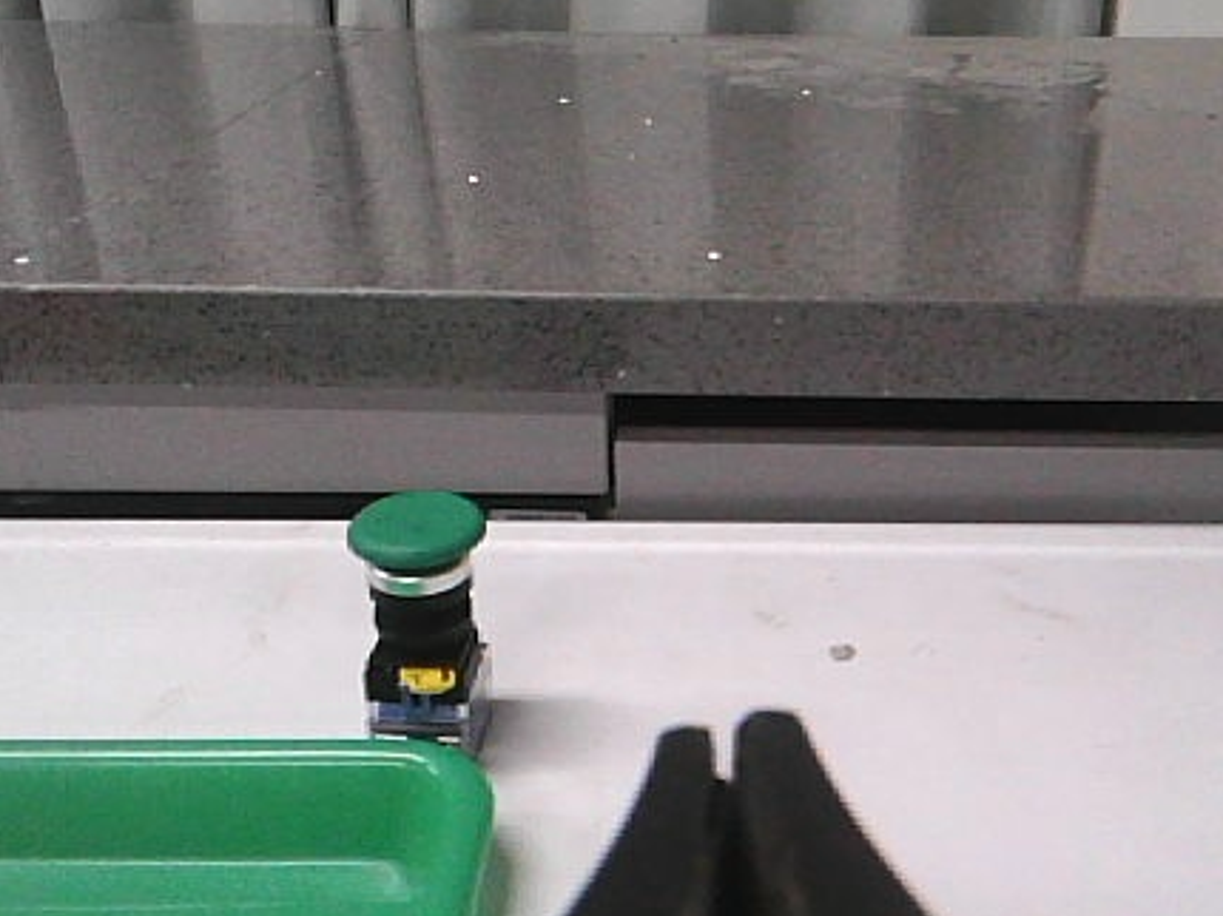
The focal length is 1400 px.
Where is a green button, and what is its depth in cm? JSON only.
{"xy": [413, 533], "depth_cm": 39.4}
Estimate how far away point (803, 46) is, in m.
1.028
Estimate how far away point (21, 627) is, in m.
0.490
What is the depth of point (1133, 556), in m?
0.543
